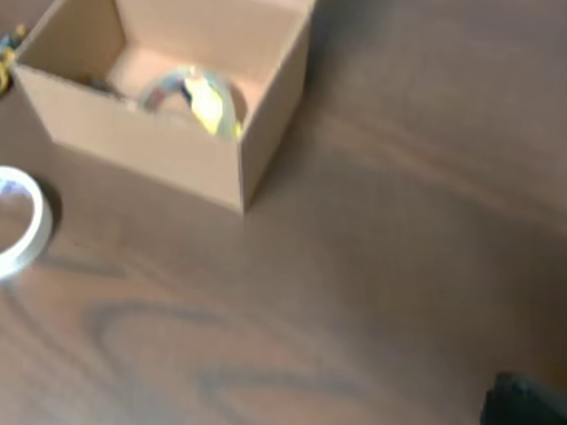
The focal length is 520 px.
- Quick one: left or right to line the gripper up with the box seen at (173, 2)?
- left
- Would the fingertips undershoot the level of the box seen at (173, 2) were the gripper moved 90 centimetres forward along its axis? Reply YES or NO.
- NO
